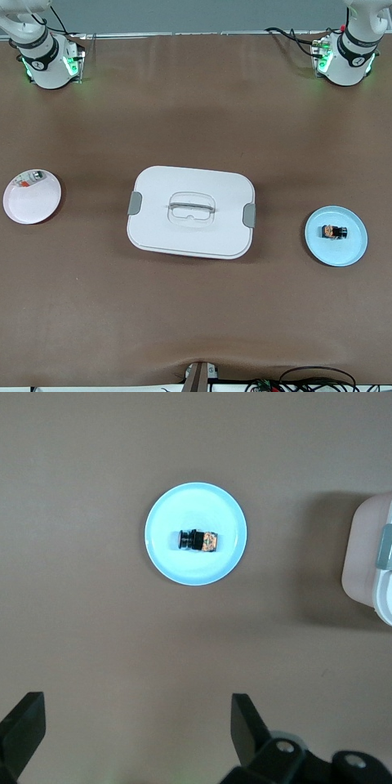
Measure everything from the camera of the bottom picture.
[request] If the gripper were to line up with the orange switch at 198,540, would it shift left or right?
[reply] Confirmed: right.
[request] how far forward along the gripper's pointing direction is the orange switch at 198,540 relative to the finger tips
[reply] Roughly 41.4 cm.
